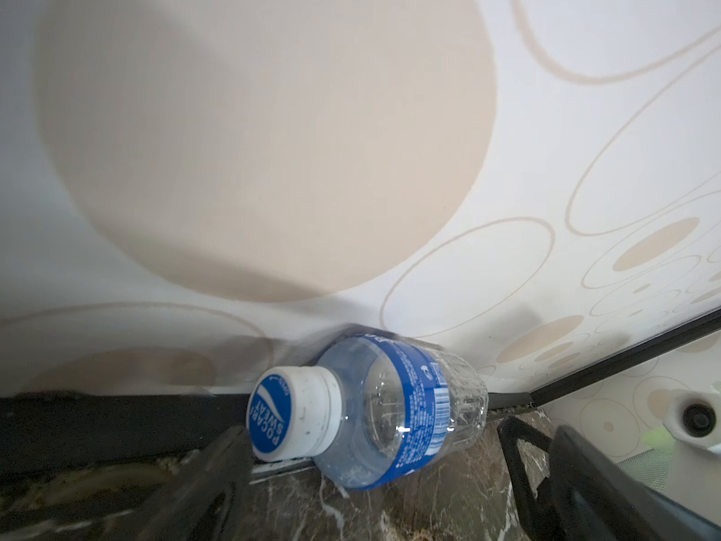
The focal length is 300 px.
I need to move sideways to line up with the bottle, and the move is 0.9 centimetres to the left.
